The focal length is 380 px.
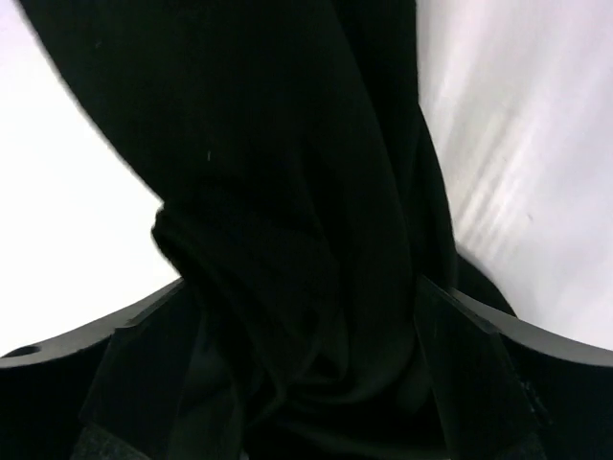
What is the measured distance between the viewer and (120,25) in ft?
0.342

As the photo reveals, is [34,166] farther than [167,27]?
Yes

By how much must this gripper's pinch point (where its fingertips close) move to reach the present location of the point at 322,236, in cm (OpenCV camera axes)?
(0.6, -1.9, -2.2)

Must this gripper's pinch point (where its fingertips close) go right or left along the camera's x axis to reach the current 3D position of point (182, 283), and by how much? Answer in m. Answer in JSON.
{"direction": "left", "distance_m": 0.043}

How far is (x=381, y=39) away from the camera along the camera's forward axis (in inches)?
4.67

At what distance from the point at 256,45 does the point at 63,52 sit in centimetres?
5.7

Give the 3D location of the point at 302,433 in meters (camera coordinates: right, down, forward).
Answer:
(-0.004, 0.087, 0.163)

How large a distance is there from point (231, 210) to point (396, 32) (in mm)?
77

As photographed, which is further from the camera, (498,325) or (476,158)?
(476,158)

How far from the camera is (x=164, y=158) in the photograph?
0.391 feet

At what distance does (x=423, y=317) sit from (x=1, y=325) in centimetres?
23.4

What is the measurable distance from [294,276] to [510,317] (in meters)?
0.064

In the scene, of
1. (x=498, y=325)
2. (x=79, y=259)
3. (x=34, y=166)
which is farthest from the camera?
(x=79, y=259)

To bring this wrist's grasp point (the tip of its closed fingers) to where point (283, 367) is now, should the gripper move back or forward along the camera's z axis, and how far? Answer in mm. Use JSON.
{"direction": "back", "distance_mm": 20}

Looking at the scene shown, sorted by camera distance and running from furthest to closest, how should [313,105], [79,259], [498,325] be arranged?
[79,259]
[313,105]
[498,325]

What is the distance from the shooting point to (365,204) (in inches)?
4.99

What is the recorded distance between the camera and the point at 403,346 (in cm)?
15.0

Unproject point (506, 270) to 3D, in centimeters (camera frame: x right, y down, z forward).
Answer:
(8.7, 1.6, 16.6)

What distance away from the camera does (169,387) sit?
0.113 meters

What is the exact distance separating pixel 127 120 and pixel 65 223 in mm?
93

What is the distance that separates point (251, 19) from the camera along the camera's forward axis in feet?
0.346

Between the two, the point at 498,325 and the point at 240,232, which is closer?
the point at 498,325

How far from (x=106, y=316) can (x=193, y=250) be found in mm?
30

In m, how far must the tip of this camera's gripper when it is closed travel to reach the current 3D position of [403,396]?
0.066

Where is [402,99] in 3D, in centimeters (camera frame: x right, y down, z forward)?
(3.1, -4.5, 12.4)

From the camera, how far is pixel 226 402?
150mm

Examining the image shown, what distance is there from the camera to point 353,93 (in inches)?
4.57
